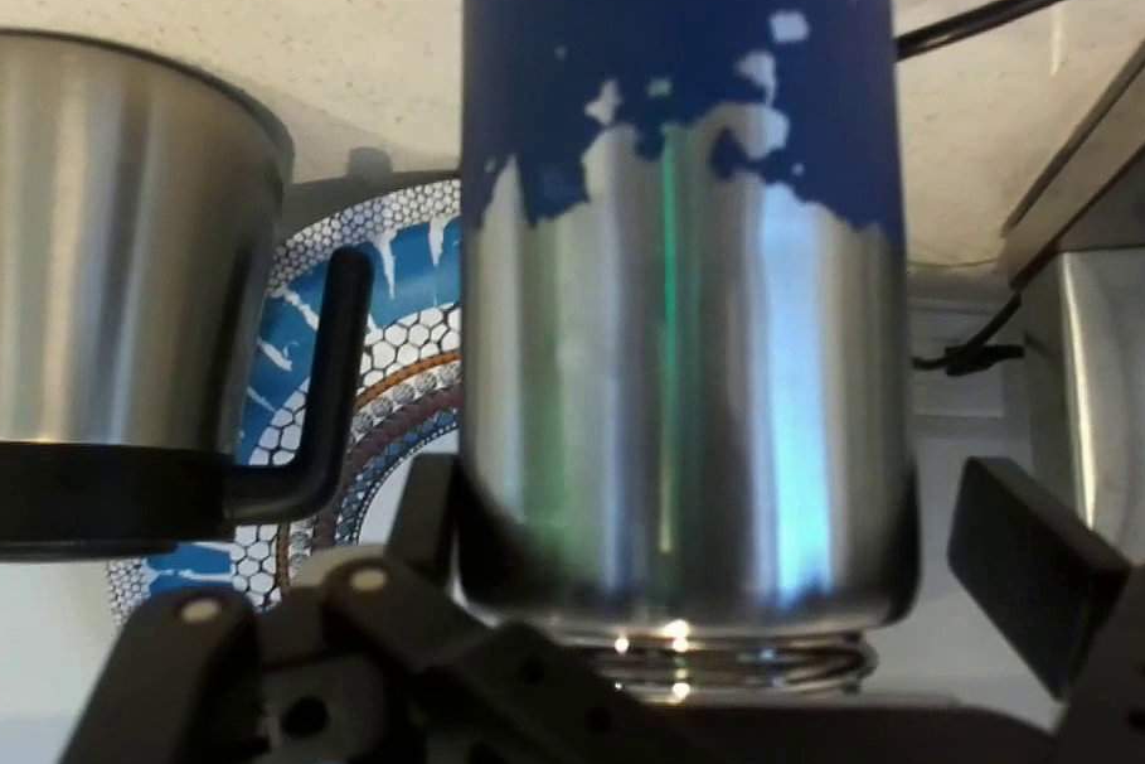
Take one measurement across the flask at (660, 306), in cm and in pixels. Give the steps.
Real size ≈ 6.9 cm
Opposite edges: (464, 306), (906, 306)
Size in the image = 906 - 464 = 442 px
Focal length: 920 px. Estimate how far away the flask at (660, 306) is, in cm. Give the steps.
Depth = focal length * real size / size in the image = 920 * 6.9 / 442 = 14.4 cm
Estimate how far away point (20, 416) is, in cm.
30.7
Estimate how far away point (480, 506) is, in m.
0.143
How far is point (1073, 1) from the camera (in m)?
0.299
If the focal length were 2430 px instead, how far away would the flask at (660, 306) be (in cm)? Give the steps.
Depth = focal length * real size / size in the image = 2430 * 6.9 / 442 = 37.9 cm
